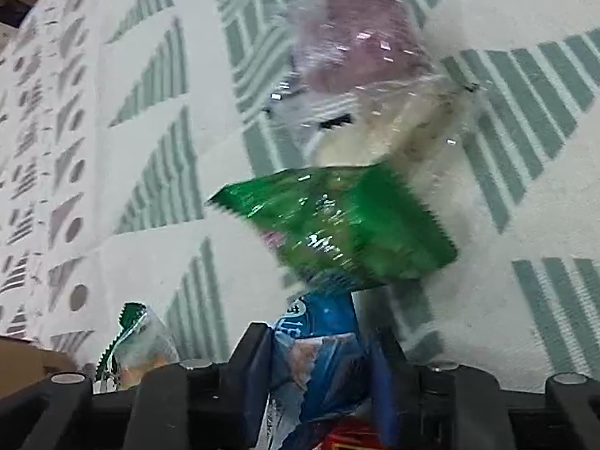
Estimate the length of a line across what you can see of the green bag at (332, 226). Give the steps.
Physical size ≈ 3.0 cm
Opposite edges: (329, 166), (336, 288)
Apparent size = √((336 - 329)² + (288 - 166)²) = 122 px
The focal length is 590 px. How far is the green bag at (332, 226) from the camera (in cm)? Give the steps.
Distance from the camera = focal length · physical size / apparent size = 590 · 3.0 / 122 = 14.5 cm
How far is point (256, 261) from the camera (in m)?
0.229
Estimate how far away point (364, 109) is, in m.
0.166
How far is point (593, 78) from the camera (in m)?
0.163
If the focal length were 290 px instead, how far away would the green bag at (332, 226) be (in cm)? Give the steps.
Distance from the camera = focal length · physical size / apparent size = 290 · 3.0 / 122 = 7.1 cm
